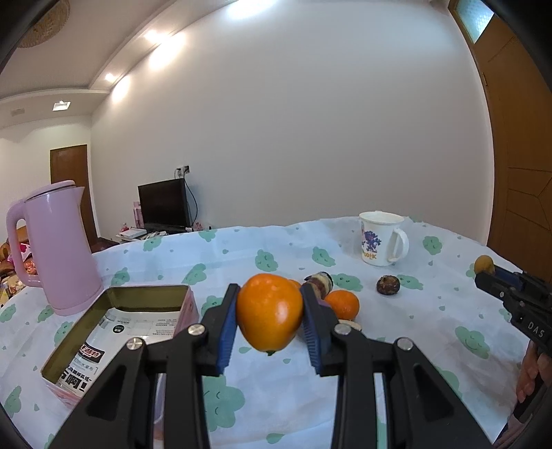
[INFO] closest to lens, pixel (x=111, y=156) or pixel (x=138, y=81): pixel (x=138, y=81)
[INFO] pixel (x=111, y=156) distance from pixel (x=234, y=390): 350 cm
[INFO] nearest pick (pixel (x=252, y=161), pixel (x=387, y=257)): pixel (x=387, y=257)
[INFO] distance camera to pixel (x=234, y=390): 16 cm
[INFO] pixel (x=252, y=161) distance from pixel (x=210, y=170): 40 cm
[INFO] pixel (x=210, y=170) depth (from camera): 165 cm
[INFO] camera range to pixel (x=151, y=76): 168 cm
